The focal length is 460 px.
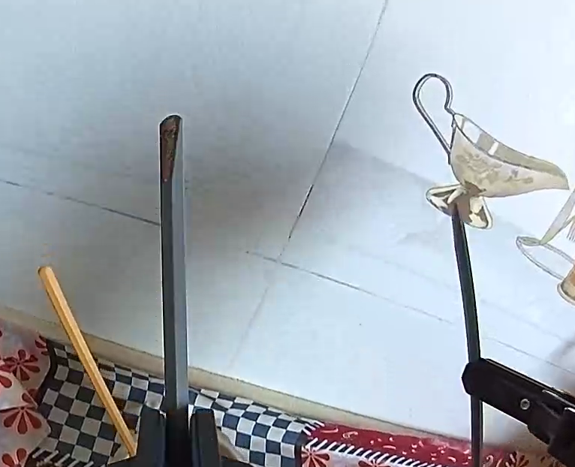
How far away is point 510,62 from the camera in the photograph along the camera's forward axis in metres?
0.243

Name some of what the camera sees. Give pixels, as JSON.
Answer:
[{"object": "dark chopstick", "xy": [173, 275]}]

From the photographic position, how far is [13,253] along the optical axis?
0.313 m

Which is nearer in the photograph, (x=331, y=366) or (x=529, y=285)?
(x=529, y=285)

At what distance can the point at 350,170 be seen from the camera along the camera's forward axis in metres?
0.285

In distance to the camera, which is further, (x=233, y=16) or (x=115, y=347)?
(x=115, y=347)

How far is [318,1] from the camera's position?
231 millimetres

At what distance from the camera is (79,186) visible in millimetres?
287

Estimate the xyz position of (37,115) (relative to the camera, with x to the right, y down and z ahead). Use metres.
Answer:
(-0.154, -0.082, 0.259)

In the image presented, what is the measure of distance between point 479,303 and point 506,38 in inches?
7.67

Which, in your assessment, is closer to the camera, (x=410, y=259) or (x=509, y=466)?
(x=410, y=259)

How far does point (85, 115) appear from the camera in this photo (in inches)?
10.32

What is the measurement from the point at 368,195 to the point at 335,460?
0.259 metres

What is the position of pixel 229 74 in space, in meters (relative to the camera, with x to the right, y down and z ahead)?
(-0.029, -0.091, 0.253)

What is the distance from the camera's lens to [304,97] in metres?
0.261

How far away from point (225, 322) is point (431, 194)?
0.591 ft

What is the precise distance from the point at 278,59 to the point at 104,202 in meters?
0.148

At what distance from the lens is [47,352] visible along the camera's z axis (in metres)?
0.349
